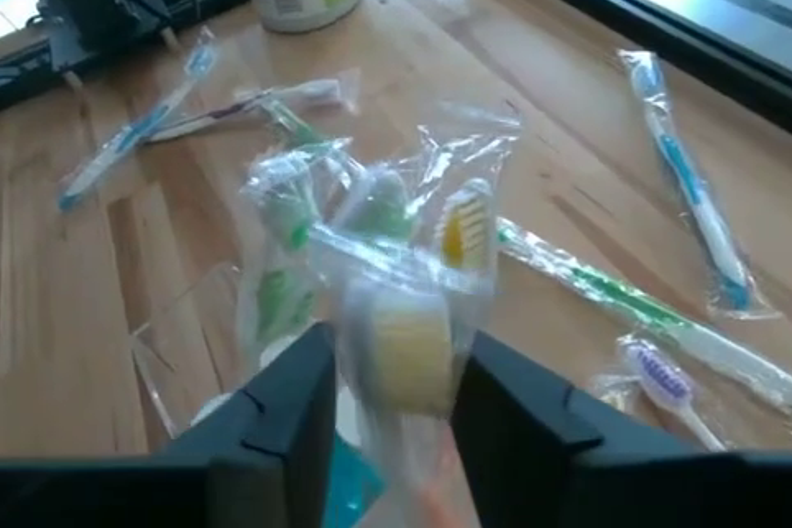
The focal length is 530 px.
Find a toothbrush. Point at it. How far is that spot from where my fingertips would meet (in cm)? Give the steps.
Where the fingertips would meet: at (396, 338), depth ≈ 10.9 cm
Toothbrush: at (666, 382), depth ≈ 23.6 cm
Forward = object depth - fingertip depth = 23.6 - 10.9 = 12.7 cm
Right of the fingertips ≈ 13.3 cm
Down from the fingertips ≈ 4.2 cm
Distance = sqrt(forward^2 + right^2 + down^2) = sqrt(12.7^2 + 13.3^2 + 4.2^2) = 18.9 cm
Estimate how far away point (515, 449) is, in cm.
7.1
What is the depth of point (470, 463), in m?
0.09
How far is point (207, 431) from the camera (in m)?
0.06
